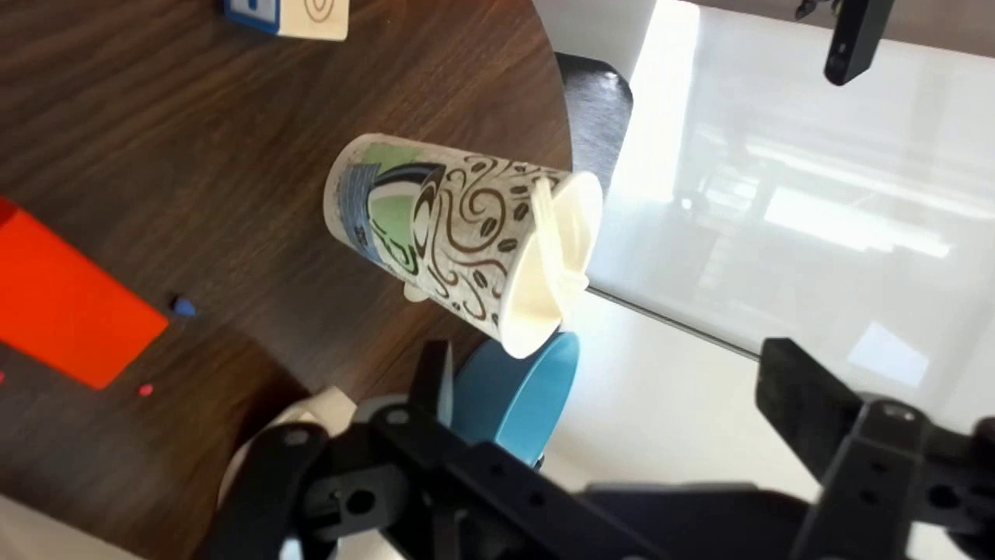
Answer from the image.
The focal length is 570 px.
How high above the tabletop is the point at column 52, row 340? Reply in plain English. Its height is 0.042 meters.
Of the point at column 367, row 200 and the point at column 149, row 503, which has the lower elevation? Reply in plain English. The point at column 149, row 503 is lower.
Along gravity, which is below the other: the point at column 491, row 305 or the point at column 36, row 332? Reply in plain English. The point at column 36, row 332 is lower.
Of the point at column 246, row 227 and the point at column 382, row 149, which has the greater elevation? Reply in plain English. It's the point at column 382, row 149.
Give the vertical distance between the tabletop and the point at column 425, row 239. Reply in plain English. It's 0.071 meters up.
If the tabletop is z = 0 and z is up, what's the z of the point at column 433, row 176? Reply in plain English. It's 0.059 meters up.
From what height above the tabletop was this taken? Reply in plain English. It's 0.197 meters up.
